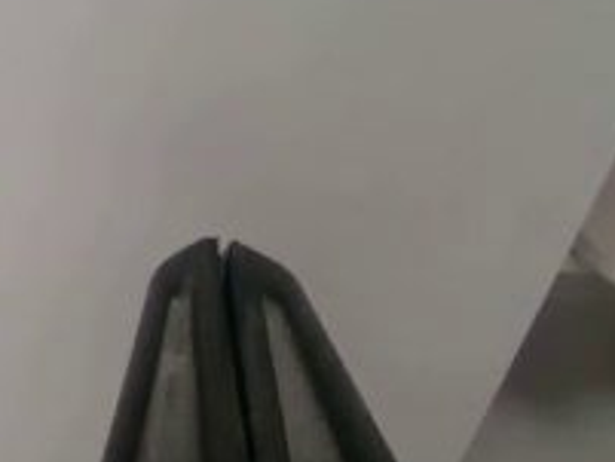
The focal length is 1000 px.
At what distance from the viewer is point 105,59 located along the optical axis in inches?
12.21

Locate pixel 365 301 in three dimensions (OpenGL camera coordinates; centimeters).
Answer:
(2.1, -2.7, -39.7)

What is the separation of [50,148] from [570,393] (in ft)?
1.684

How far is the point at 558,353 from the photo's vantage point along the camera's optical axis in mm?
768

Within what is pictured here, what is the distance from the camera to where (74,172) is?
334 millimetres

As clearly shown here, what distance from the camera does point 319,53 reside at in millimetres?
324

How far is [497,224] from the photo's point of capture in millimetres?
383

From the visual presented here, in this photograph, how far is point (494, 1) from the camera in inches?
12.77

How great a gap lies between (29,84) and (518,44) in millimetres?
153

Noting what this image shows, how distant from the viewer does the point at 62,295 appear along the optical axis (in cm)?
36.7

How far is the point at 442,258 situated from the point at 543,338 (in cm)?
40.9

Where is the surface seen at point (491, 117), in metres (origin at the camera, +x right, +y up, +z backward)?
(0.059, 0.037, -0.352)

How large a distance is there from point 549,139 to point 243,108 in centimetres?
10.6

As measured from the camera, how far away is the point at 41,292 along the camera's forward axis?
1.193ft

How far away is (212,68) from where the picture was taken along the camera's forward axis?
1.047 ft

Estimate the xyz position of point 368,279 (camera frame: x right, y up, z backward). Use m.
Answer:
(0.022, -0.019, -0.390)
